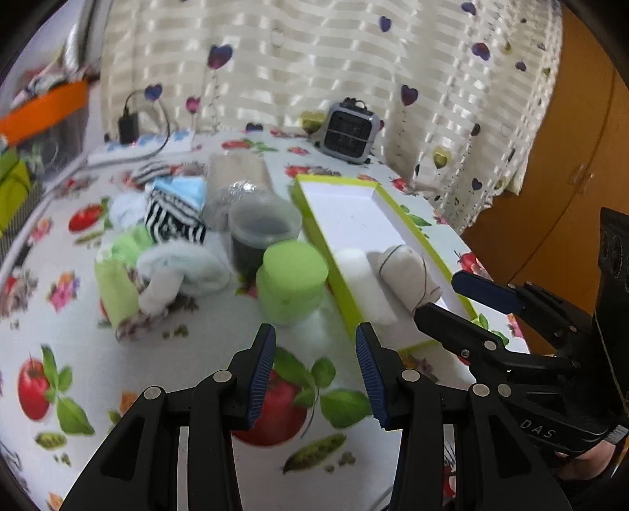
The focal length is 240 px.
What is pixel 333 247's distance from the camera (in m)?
0.299

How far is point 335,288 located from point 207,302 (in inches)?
4.93

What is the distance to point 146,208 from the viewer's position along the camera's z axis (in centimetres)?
21.9

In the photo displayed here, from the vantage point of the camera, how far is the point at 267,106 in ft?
1.636

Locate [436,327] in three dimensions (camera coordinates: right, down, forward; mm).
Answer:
(68, 33, 118)

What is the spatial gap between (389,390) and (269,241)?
15.7 centimetres

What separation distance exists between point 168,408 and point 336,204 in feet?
1.152

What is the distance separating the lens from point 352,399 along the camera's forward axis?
179mm

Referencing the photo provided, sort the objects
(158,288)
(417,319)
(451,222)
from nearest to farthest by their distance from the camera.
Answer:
(417,319)
(158,288)
(451,222)

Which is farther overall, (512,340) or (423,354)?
(512,340)

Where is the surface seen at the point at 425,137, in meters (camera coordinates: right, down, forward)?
(0.307, -0.356, 0.545)

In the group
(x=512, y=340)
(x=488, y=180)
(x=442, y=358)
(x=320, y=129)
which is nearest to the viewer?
(x=442, y=358)

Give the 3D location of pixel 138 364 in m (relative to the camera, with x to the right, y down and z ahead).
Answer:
(-0.146, 0.081, 0.150)

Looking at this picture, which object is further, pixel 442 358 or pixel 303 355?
pixel 442 358

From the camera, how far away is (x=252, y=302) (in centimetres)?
22.2

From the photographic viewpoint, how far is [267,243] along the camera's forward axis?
0.201m

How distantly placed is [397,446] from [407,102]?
741mm

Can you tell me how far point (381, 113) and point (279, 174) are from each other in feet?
1.412

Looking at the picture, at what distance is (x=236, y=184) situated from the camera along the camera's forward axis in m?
0.239

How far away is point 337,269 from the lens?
23.0cm

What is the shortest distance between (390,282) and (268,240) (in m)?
0.136

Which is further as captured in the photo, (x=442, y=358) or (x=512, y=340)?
(x=512, y=340)

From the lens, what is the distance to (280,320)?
20.0 cm
